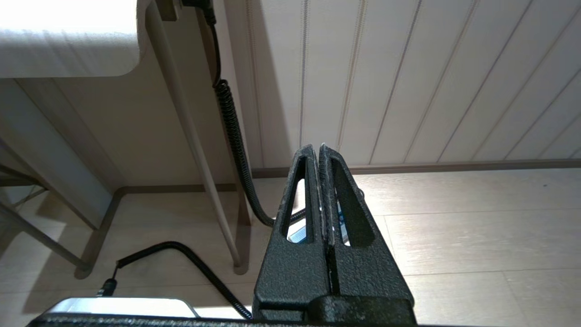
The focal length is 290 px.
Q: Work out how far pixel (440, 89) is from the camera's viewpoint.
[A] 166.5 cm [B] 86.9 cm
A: [B] 86.9 cm
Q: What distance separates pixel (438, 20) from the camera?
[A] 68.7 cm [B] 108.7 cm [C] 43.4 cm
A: [A] 68.7 cm
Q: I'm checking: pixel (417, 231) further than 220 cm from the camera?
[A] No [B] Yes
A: [A] No
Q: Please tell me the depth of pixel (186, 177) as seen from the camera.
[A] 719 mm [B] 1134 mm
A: [B] 1134 mm
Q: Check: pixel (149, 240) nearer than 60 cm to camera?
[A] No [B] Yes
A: [A] No
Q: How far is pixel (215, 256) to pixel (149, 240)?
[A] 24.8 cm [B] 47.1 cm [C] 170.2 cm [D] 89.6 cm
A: [A] 24.8 cm
